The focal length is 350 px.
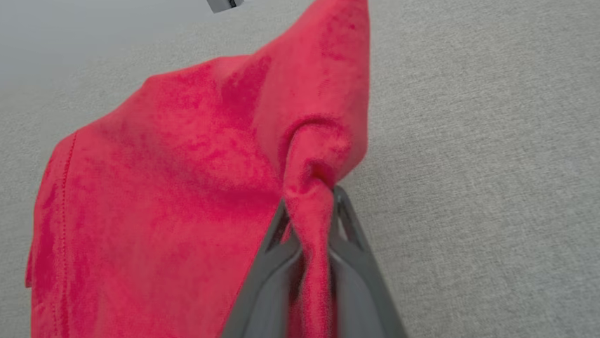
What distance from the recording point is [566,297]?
14.2 cm

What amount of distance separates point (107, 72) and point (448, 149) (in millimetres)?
342

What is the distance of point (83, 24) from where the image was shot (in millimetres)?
660

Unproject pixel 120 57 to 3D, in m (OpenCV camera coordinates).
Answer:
(-0.196, -0.121, 0.382)

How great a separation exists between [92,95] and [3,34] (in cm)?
52.7

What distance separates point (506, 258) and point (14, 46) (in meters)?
0.89

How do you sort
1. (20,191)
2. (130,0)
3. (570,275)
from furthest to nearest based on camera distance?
(130,0) → (20,191) → (570,275)

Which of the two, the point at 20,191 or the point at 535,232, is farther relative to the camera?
the point at 20,191

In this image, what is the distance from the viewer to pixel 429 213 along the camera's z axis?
0.576ft

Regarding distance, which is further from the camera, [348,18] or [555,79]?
[555,79]

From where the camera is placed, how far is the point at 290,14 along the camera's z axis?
0.34 m

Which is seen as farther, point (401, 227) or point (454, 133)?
point (454, 133)

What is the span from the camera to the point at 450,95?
0.21m

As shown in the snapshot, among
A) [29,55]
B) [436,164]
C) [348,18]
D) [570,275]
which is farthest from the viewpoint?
[29,55]

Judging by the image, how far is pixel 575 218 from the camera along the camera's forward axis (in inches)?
6.19

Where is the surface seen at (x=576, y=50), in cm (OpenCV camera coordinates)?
(18.0, -7.7, 21.5)

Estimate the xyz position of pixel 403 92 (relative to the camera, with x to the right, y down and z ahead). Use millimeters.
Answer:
(68, -50, 226)

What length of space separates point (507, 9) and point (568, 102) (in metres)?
0.10

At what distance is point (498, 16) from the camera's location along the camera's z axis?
25.2 centimetres

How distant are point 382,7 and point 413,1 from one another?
0.088 feet

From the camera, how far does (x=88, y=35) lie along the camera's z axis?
678 millimetres

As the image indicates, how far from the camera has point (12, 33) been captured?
662 mm

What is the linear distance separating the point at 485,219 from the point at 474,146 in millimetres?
45
